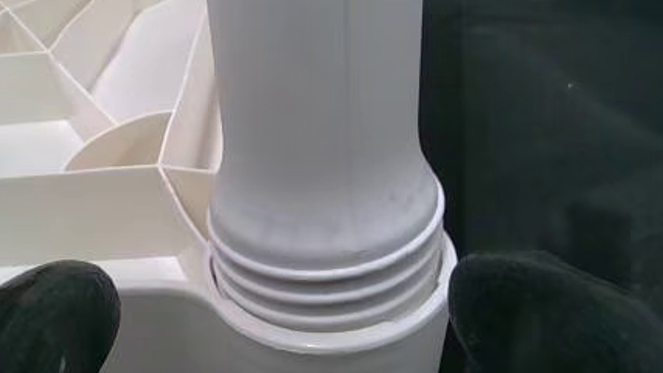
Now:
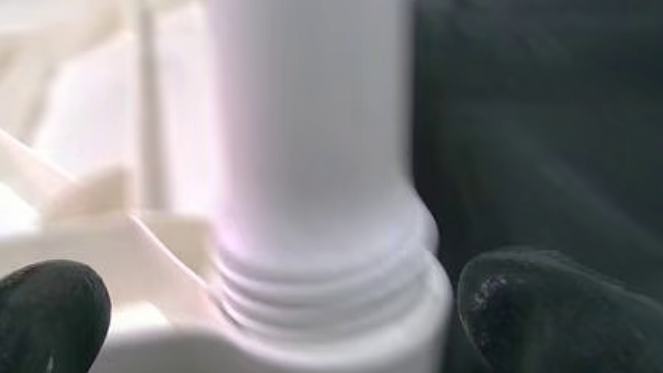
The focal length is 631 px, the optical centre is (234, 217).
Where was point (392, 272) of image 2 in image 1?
moved
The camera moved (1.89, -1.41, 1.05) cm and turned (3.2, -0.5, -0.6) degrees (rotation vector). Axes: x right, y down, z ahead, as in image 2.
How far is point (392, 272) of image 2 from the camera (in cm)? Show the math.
Match in image 1: it moved, so can't triangulate
Depth by eye ≈ 12.7 cm
